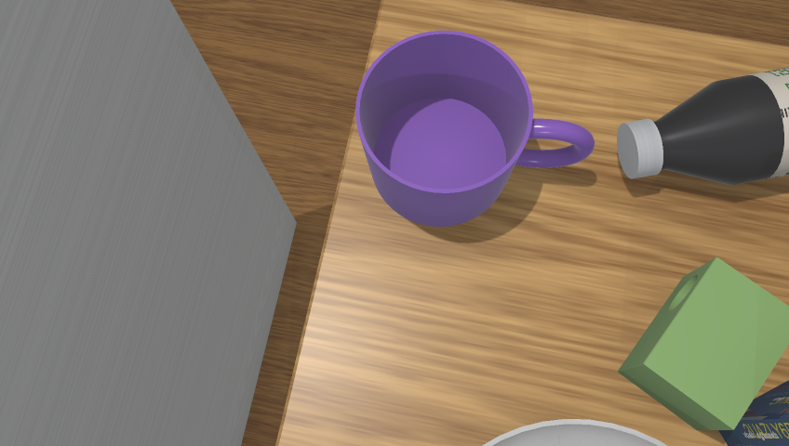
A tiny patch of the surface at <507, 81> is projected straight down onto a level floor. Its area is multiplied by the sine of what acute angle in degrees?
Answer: 3
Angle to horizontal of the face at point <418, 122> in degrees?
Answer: 0
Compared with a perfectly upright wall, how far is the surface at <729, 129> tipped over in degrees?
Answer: 62
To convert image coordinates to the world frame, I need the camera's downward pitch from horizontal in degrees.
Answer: 74
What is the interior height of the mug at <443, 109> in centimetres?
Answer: 6.6
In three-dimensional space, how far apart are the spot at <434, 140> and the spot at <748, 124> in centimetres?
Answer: 16.2
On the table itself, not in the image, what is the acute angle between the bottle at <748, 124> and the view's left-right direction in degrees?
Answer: 10
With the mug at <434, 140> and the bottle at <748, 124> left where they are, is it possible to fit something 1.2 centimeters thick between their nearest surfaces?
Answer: Yes.
